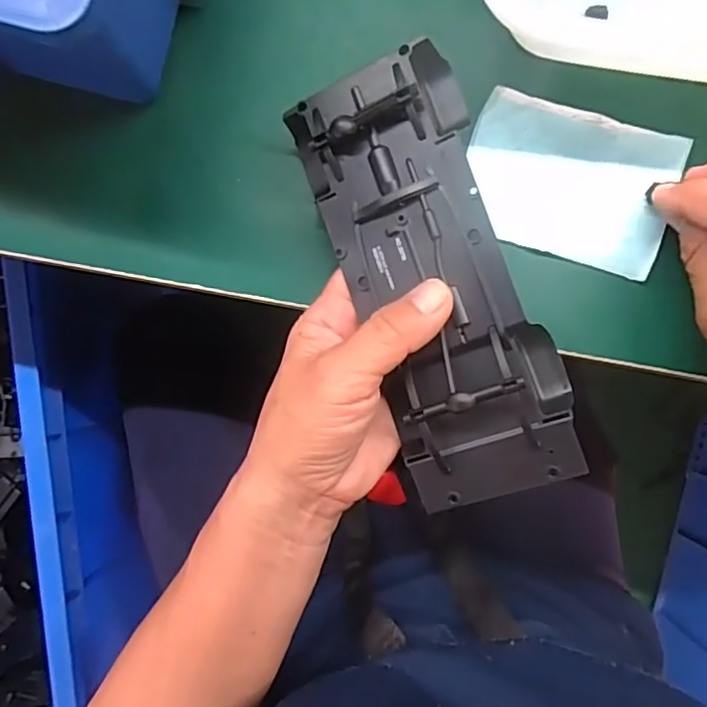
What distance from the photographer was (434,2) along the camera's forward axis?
293mm

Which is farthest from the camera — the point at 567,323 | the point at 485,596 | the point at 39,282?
the point at 39,282

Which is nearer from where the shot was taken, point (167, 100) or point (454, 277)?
point (454, 277)

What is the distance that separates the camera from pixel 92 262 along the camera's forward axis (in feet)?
1.00

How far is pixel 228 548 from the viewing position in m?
0.26

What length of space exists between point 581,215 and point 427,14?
0.13 metres

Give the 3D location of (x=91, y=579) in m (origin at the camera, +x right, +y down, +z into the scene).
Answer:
(-0.237, 0.205, 0.526)

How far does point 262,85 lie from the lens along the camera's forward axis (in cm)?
29.8

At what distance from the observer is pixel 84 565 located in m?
0.52

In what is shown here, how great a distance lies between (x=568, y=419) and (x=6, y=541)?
64.8cm

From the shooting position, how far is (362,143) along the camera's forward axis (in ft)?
0.85

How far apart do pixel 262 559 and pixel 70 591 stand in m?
0.32

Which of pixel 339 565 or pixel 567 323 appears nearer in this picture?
pixel 567 323

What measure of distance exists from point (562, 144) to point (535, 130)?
0.01 m

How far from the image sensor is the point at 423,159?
0.25 meters

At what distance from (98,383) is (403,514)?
1.029 feet

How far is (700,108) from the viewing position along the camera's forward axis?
284 millimetres

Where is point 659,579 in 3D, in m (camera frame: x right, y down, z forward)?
(0.532, 0.392, 1.014)

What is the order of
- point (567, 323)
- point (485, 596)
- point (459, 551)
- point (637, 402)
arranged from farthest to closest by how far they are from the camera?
point (637, 402), point (459, 551), point (485, 596), point (567, 323)

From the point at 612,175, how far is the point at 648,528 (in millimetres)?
932

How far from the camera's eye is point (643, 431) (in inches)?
41.13

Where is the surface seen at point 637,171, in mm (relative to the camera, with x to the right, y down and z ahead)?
(139, -89, 288)
